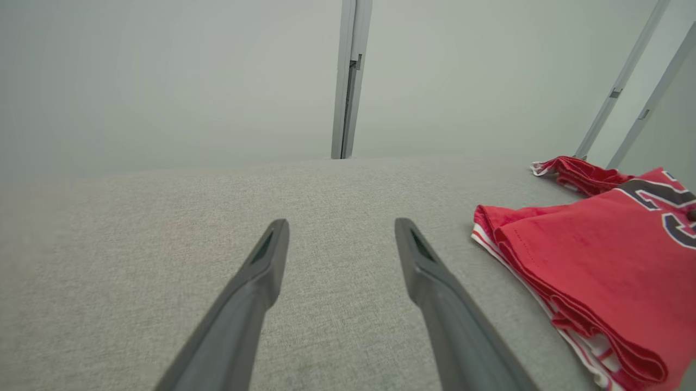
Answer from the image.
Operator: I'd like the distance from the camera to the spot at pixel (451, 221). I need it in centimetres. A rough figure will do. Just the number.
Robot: 30
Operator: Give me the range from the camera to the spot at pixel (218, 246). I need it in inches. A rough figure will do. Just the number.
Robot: 9
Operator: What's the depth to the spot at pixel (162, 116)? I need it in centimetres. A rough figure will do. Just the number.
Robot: 57
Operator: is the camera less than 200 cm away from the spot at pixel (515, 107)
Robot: yes
